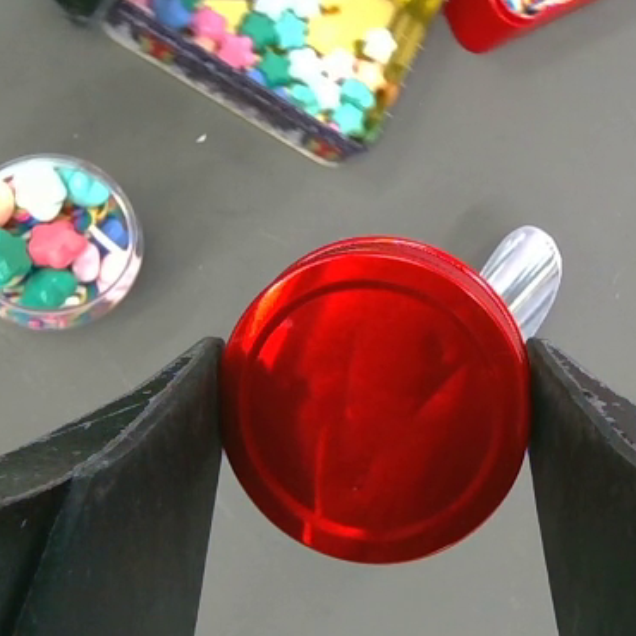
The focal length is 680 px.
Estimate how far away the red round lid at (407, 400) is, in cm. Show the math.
Physical size: about 6.0 cm
Opposite edges: (220, 400), (528, 400)
Apparent size = 528 - 220 = 308 px
Depth = focal length * physical size / apparent size = 680 * 6.0 / 308 = 13.2 cm
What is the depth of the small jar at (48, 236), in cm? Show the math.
Physical size: about 7.7 cm
Opposite edges: (48, 155), (48, 329)
Apparent size = 329 - 155 = 174 px
Depth = focal length * physical size / apparent size = 680 * 7.7 / 174 = 30.1 cm
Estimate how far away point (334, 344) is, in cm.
12.9
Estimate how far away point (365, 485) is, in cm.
13.0
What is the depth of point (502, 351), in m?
0.128
